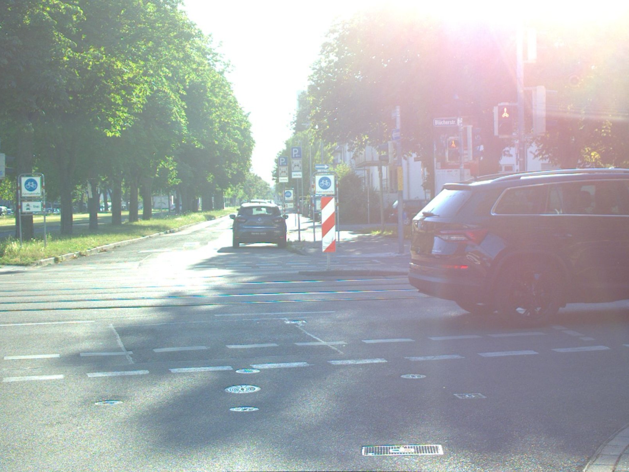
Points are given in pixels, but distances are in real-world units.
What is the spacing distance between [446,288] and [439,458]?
6172mm

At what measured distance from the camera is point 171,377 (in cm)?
1141

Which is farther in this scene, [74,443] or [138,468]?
[74,443]

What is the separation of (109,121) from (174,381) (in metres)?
42.2

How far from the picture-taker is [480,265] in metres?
14.4

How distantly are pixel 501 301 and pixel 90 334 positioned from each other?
14.6 ft

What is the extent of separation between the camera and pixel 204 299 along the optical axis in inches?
740

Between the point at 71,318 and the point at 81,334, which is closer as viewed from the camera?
the point at 81,334

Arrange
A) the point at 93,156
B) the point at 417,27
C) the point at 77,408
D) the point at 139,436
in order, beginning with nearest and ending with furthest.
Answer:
the point at 139,436 < the point at 77,408 < the point at 417,27 < the point at 93,156

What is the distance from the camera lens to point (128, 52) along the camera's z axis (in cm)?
4527

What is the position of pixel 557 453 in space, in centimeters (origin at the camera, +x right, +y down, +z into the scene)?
(146, 130, 812)

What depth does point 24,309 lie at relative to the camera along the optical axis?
58.5 ft

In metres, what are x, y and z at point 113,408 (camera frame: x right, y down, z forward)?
(-1.47, 1.25, 9.89)

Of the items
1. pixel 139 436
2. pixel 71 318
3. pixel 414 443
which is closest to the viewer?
pixel 414 443

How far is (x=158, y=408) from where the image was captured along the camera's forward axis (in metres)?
9.84

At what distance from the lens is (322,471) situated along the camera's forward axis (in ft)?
25.3

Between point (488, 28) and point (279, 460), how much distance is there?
3024 centimetres

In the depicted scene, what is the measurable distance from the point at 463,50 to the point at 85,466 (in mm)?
29430

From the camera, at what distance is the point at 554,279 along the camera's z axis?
14316 millimetres

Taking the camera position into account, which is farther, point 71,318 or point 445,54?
point 445,54

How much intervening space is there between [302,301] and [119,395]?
783 cm

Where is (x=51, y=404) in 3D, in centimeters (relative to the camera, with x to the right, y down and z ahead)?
(-200, 127, 1027)

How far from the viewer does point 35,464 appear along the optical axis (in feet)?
26.3
